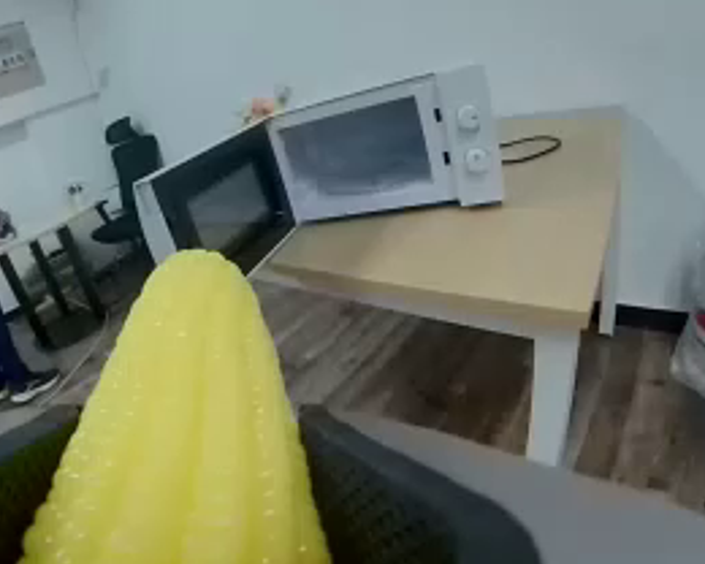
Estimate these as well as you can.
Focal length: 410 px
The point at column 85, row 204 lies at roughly 2.18 m from the camera.
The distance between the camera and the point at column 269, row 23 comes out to 1.62 m.
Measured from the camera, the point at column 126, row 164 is 2.79 m away.
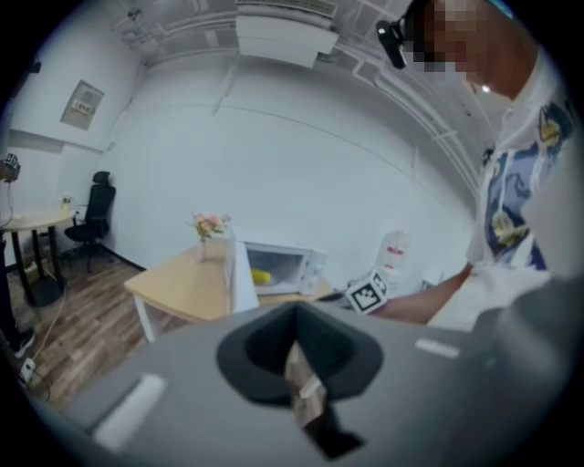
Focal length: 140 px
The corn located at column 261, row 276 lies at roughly 0.58 m from the camera.
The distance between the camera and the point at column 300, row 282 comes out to 0.67 m.
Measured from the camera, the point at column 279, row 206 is 1.35 m away.
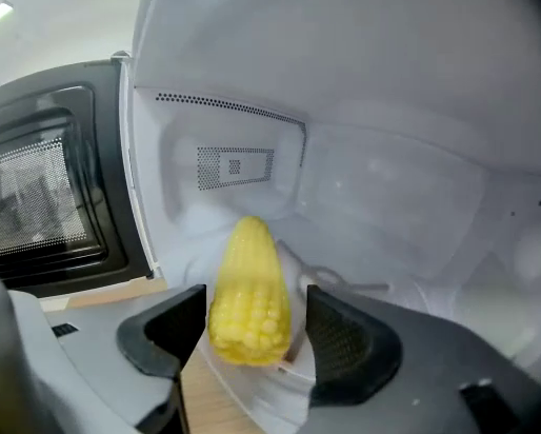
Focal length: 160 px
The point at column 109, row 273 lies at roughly 0.13 m from the camera.
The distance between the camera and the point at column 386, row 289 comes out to 0.17 m.
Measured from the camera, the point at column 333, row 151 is 0.26 m away.
